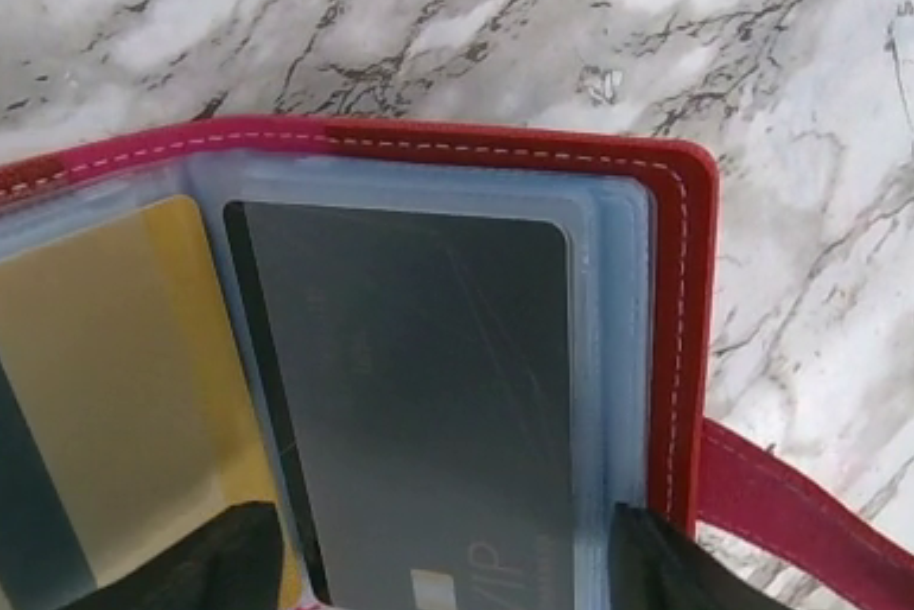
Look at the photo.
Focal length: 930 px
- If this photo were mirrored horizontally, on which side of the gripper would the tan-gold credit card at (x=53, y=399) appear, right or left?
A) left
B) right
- B)
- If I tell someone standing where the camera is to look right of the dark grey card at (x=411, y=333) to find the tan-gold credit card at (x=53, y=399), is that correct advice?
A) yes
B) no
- B)
